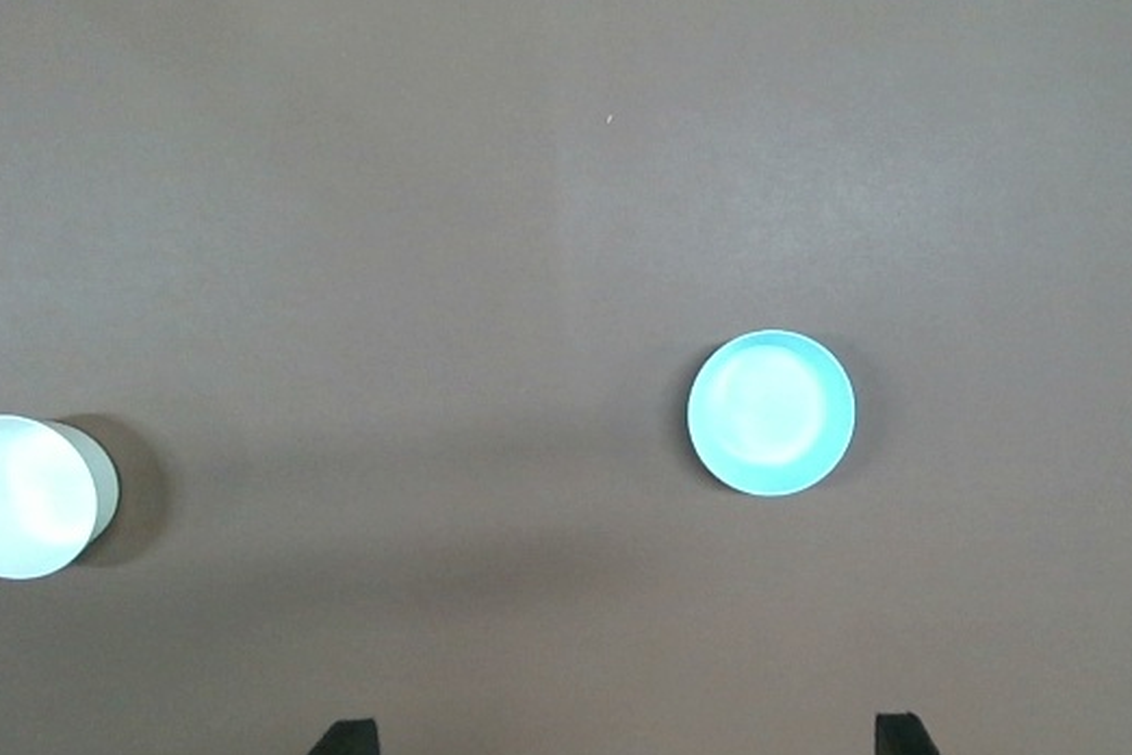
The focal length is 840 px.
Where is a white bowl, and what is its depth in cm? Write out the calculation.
Location: (31, 497)
Endpoints: (53, 421), (53, 573)
Size in pixels = 573 - 421 = 152 px
Real size ≈ 11.0 cm
Depth = focal length * real size / size in pixels = 840 * 11.0 / 152 = 60.8 cm
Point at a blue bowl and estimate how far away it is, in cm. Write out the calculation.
Location: (770, 413)
Endpoints: (686, 413), (855, 413)
Size in pixels = 855 - 686 = 169 px
Real size ≈ 12.5 cm
Depth = focal length * real size / size in pixels = 840 * 12.5 / 169 = 62.1 cm
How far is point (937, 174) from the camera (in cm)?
61.9
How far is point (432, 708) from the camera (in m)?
0.68
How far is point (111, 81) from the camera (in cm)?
60.2
